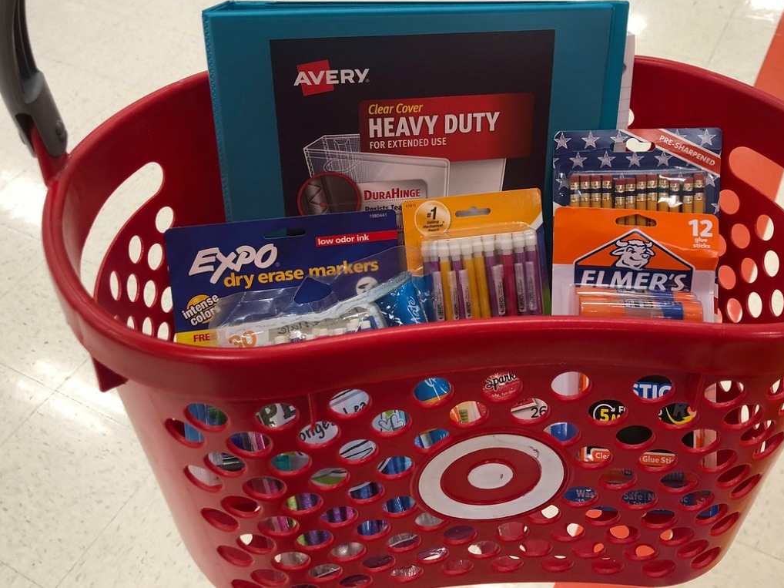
What is the longest dimension of the white target logo on basket at pixel (490, 478)?
1. 8 cm
2. 4 cm
-> 1
Which would the camera see as farther away: the stars and stripes packaging at pixel (638, 169) or the white target logo on basket at pixel (490, 478)?
1. the stars and stripes packaging
2. the white target logo on basket
-> 1
Could you work out the distance between the stars and stripes packaging at pixel (638, 169) and the white target logo on basket at pixel (490, 478)?
1. 24 cm
2. 50 cm
-> 1
